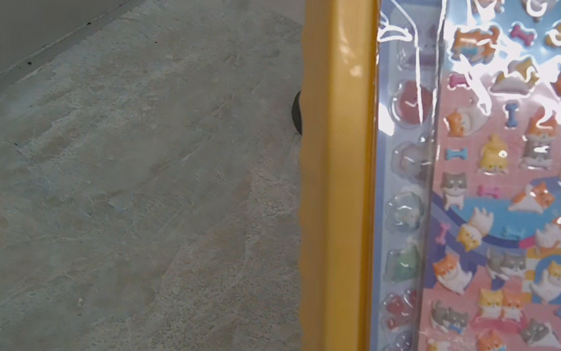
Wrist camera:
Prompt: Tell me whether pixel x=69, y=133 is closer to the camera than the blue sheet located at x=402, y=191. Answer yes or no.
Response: no

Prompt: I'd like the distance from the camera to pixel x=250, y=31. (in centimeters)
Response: Looking through the camera, pixel x=250, y=31 is about 51.0cm away.

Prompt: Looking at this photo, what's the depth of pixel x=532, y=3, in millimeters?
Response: The camera sees pixel x=532, y=3 at a depth of 100mm.

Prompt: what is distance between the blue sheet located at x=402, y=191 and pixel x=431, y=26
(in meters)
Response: In the real scene, the blue sheet located at x=402, y=191 and pixel x=431, y=26 are separated by 0.048m, point to point.

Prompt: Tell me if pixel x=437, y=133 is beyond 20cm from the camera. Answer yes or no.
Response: no

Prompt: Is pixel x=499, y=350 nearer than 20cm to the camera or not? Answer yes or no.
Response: yes

